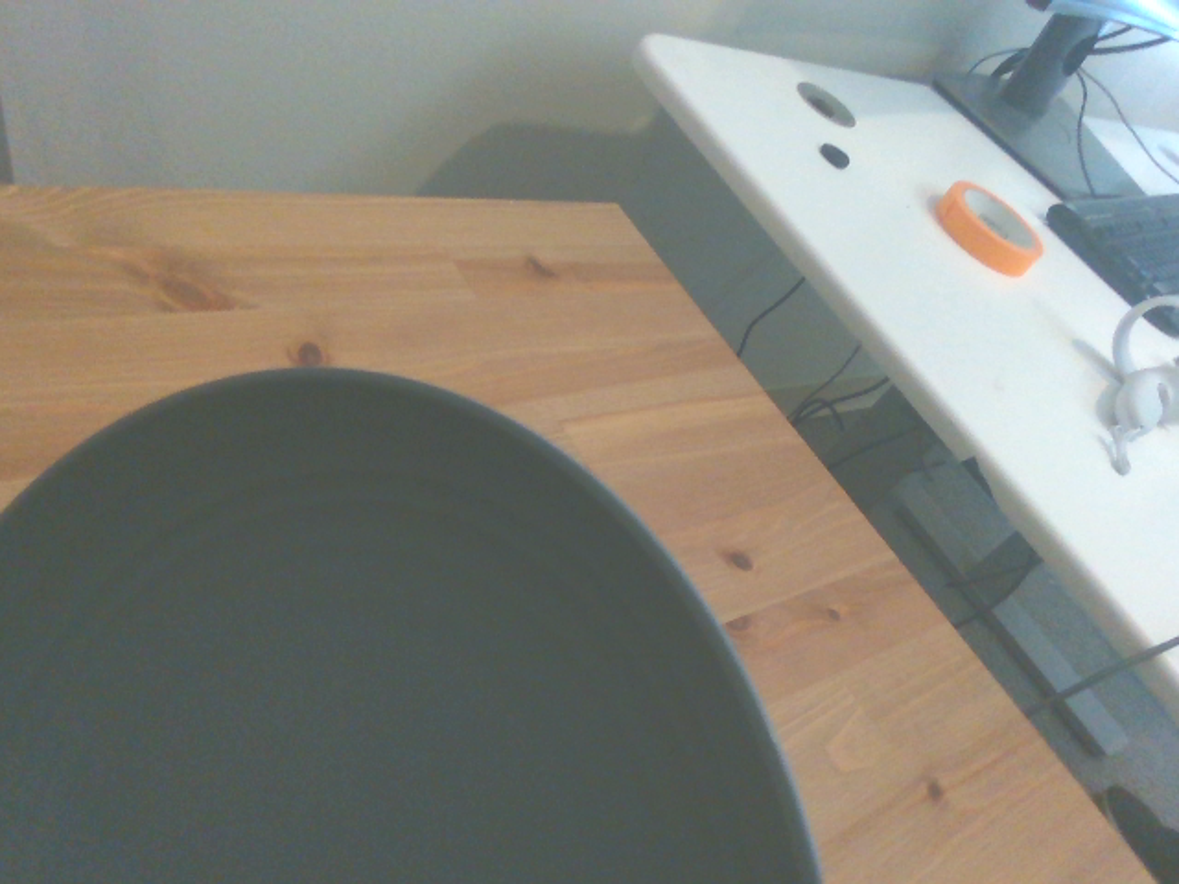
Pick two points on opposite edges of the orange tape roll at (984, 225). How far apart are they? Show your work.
Actual span ≈ 10.6 cm
Edges: (948, 189), (1026, 267)
Span in the image = √((1026 - 948)² + (267 - 189)²) = 110 px
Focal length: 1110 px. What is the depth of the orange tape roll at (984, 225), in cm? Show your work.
Distance = focal length · actual span / span in the image = 1110 · 10.6 / 110 = 107.0 cm
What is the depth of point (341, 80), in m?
0.98
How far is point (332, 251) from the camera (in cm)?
60.4
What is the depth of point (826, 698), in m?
0.56
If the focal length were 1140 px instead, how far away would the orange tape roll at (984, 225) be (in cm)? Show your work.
Distance = focal length · actual span / span in the image = 1140 · 10.6 / 110 = 109.9 cm
